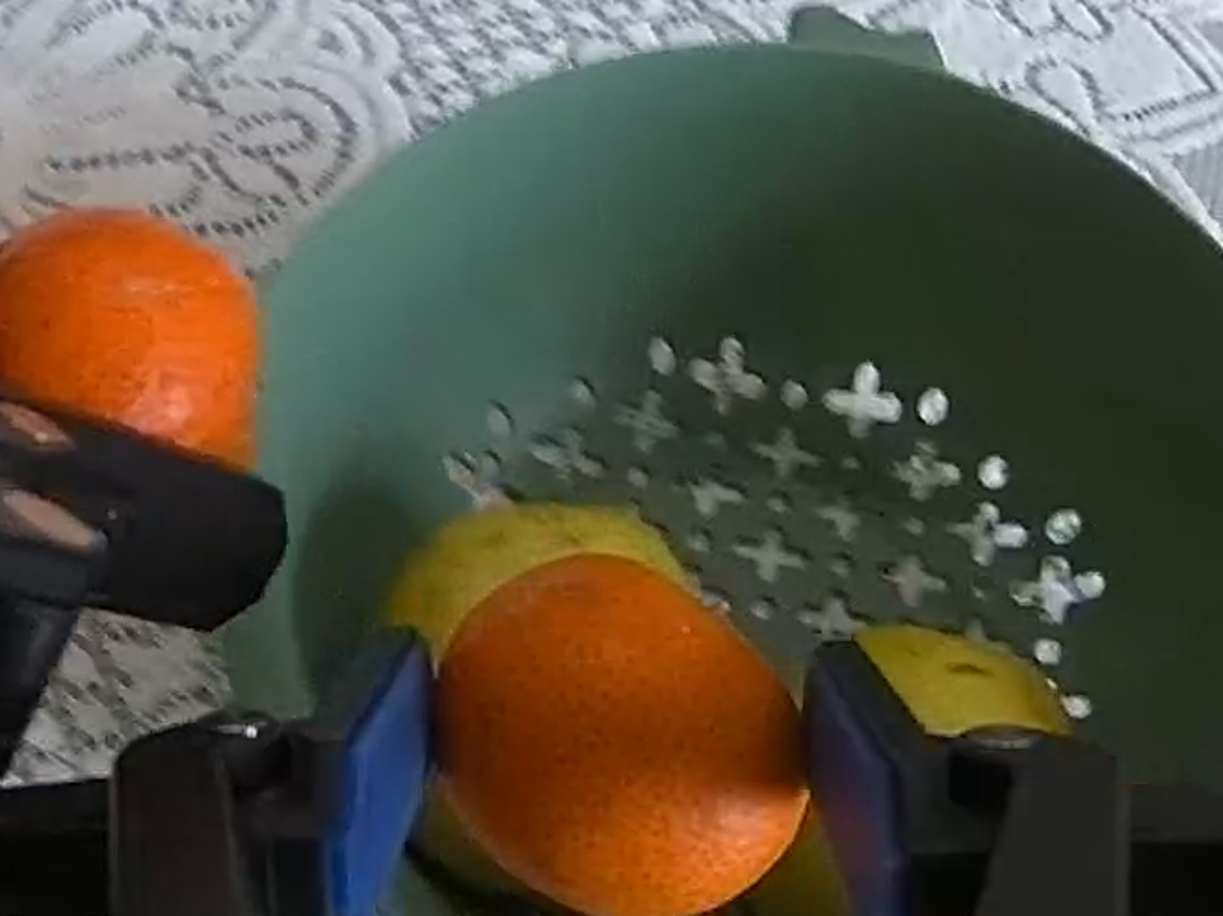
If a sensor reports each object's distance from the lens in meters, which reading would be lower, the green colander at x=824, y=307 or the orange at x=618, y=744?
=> the orange
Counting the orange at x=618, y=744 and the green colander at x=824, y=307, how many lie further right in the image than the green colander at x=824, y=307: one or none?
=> none
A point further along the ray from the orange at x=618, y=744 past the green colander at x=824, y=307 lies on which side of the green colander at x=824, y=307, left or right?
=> right
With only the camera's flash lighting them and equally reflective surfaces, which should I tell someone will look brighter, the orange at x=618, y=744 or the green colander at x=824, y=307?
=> the orange
